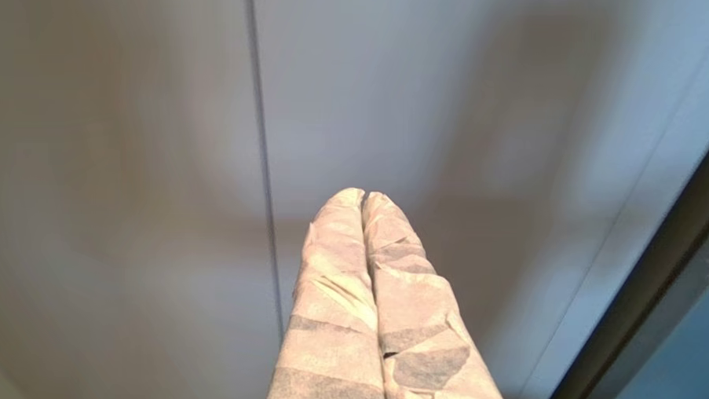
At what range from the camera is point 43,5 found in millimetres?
440

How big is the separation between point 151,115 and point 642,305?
0.75m

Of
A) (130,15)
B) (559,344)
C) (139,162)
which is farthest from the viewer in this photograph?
(559,344)

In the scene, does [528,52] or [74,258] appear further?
[74,258]

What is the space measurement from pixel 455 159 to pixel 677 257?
1.242ft

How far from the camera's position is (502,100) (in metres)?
0.56

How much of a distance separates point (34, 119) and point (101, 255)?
0.682ft

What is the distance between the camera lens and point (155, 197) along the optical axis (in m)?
0.59

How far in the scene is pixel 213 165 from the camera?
0.58m

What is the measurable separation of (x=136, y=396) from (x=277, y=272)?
1.428ft

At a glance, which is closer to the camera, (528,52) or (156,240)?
(528,52)

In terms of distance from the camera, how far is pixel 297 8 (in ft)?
1.55

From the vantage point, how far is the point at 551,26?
51.1cm

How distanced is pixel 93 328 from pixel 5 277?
0.495 ft

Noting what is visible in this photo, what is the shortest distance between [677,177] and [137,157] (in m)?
0.65

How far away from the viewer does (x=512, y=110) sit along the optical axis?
568 millimetres

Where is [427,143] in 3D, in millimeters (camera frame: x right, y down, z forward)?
(78, -62, 586)

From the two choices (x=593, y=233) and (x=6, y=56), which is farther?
(x=593, y=233)

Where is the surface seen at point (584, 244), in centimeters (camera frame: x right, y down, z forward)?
(31.4, 6.3, 73.0)

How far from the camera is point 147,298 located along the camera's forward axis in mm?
713

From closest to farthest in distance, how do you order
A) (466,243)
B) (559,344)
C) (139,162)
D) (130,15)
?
1. (130,15)
2. (139,162)
3. (466,243)
4. (559,344)

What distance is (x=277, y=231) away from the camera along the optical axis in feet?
2.15

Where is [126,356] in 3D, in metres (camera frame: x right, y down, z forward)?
(-0.380, 0.261, 0.808)
